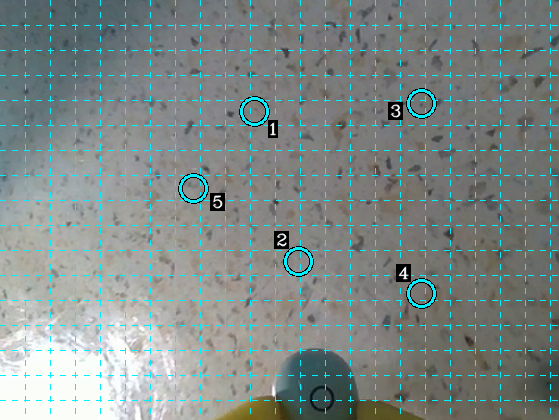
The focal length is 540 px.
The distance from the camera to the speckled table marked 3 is 4.1 inches.
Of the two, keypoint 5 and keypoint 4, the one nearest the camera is keypoint 4.
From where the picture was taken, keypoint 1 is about 5.1 inches away.
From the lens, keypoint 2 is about 4.8 inches away.
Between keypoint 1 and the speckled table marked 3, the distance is 1.7 inches.
